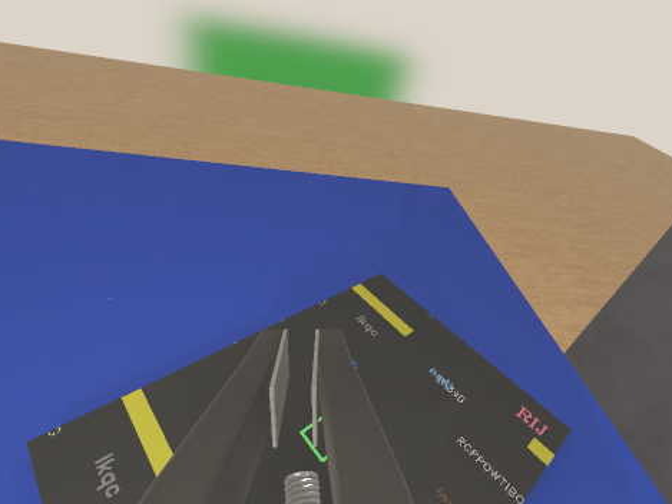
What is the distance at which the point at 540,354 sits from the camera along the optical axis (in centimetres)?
22.5

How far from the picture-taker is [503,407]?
180 millimetres

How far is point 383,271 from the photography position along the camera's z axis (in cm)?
26.2

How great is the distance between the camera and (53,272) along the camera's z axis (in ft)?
0.695

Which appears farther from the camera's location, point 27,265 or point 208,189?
point 208,189

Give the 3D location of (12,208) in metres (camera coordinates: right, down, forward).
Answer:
(-0.210, -0.028, 0.249)

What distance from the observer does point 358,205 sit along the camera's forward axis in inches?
12.93

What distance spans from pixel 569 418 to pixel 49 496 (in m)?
0.222

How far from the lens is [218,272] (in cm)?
23.4

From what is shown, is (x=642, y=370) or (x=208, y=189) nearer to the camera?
(x=208, y=189)

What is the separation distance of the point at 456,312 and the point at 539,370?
0.179 ft

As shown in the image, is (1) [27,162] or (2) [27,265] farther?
(1) [27,162]

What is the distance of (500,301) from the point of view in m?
0.258

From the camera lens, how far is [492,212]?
2.464 meters

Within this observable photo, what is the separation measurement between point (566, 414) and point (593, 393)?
46.9 centimetres

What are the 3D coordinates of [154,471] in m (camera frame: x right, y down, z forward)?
(-0.064, 0.077, 0.134)

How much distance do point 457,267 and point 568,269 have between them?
2145 millimetres
